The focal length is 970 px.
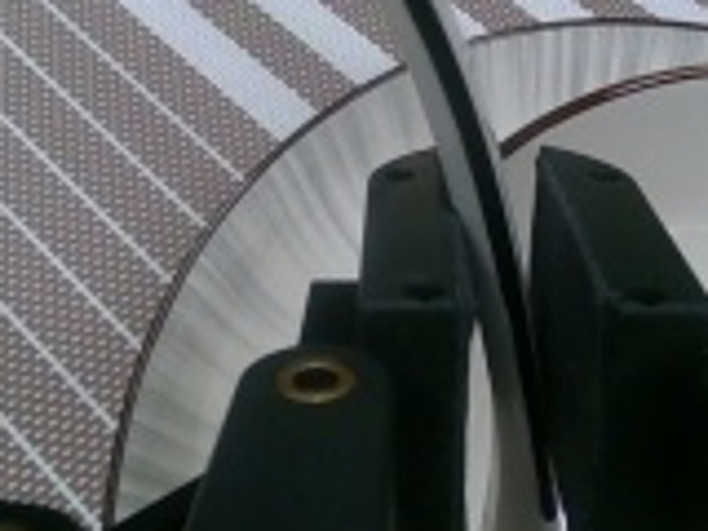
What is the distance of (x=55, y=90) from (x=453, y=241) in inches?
5.69

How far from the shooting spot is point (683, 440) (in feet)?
0.25

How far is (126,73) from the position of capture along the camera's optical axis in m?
0.21

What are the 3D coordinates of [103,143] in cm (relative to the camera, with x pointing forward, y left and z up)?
(20.1, 5.2, 2.6)

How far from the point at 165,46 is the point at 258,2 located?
2.4cm

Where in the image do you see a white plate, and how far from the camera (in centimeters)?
(236, 303), 15.9 centimeters

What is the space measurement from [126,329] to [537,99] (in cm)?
8.7

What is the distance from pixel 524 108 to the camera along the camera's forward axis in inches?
6.77

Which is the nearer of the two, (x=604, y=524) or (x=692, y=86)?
(x=604, y=524)

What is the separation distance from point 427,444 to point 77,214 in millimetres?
131

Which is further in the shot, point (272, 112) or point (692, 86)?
point (272, 112)

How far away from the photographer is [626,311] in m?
0.07

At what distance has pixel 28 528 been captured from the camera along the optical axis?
0.210 ft

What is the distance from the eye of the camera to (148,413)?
145mm

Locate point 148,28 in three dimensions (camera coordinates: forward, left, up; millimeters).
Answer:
(216, 46, 54)

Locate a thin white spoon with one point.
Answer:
[422, 19]

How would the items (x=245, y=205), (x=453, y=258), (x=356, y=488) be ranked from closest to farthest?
(x=356, y=488)
(x=453, y=258)
(x=245, y=205)

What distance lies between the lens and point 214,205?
0.20 metres

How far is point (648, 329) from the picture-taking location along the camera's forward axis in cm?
7.4
